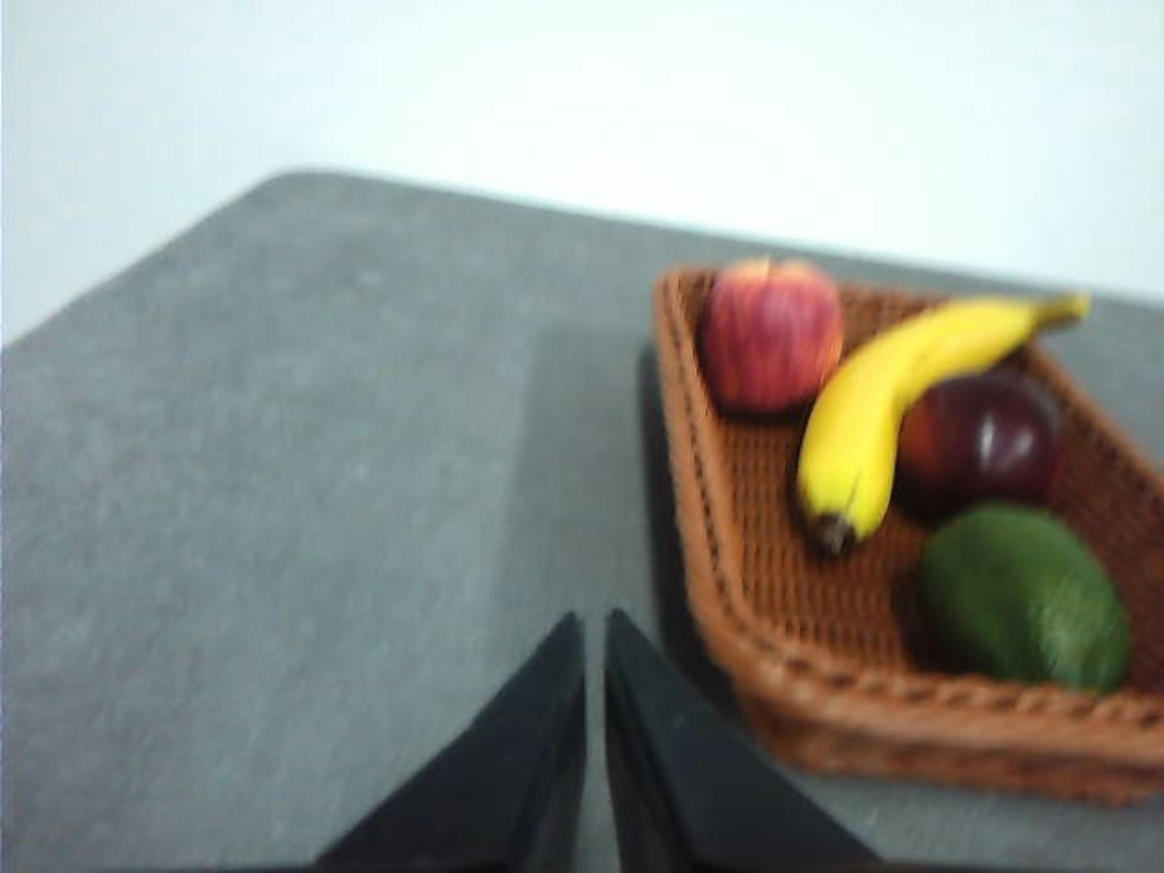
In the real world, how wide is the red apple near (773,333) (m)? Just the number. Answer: 0.067
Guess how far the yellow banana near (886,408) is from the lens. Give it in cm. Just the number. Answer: 36.1
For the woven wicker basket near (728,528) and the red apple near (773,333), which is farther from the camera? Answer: red apple
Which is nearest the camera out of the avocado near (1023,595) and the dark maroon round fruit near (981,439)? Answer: avocado
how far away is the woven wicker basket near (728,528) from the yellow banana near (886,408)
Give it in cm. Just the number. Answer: 14.0
